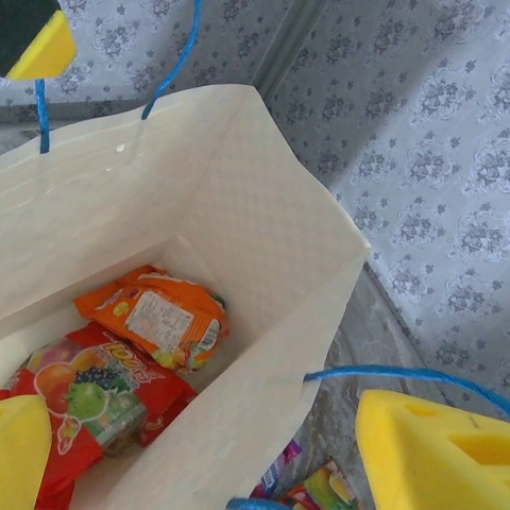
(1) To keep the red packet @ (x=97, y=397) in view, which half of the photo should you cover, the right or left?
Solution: Right
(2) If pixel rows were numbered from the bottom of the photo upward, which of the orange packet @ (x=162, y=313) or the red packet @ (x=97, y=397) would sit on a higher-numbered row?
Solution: The orange packet
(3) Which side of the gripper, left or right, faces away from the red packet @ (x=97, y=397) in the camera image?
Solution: Right
